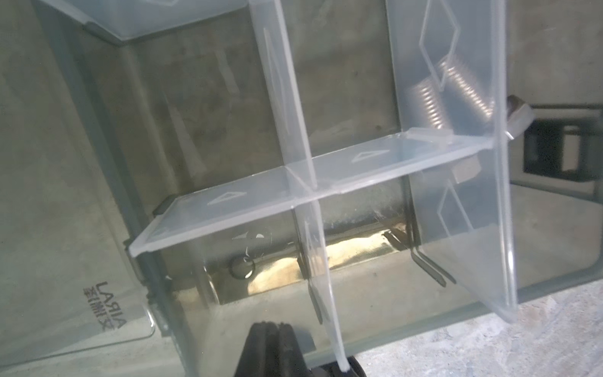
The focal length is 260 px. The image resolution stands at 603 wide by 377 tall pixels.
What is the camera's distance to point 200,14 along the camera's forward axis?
0.352 feet

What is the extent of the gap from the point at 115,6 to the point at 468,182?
143 mm

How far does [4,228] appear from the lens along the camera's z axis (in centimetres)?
11.5

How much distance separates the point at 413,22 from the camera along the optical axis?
11.5cm

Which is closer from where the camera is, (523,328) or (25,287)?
(25,287)

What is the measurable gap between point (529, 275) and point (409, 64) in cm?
11.1

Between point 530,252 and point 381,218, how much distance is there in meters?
0.076

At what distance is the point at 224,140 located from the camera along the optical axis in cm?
12.8

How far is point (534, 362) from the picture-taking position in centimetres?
21.9

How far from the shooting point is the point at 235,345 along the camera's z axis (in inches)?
5.06

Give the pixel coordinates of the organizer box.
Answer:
[429,314]

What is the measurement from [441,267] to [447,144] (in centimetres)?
7.7

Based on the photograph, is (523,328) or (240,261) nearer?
(240,261)

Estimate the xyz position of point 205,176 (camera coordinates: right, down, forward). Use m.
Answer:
(-0.051, -0.006, 0.130)

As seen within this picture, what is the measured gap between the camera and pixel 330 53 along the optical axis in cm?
13.0

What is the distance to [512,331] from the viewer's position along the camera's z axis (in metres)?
0.206

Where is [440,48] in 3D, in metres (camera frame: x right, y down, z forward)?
(0.052, -0.050, 0.105)

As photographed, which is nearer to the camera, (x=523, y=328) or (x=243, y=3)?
(x=243, y=3)
